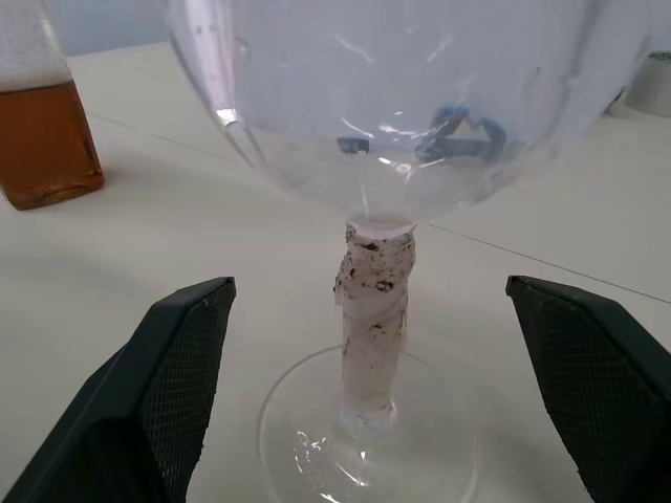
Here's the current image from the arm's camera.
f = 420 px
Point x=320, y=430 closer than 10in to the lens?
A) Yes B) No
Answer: A)
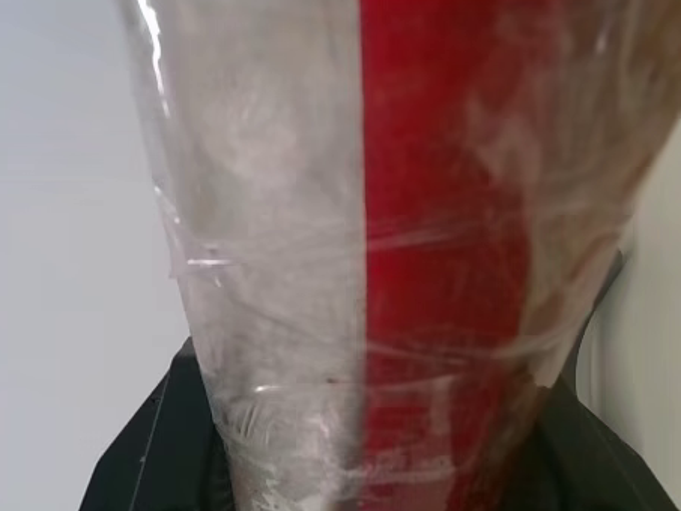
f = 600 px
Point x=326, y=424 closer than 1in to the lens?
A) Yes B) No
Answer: B)
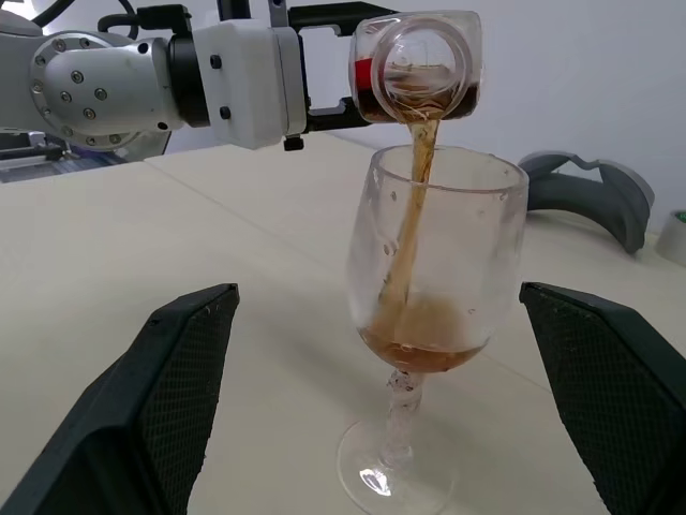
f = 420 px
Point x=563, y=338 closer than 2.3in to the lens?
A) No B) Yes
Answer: A)
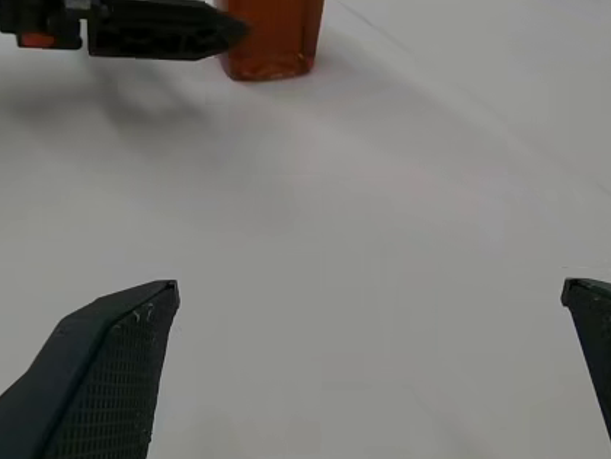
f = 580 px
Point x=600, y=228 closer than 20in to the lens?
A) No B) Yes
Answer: B)
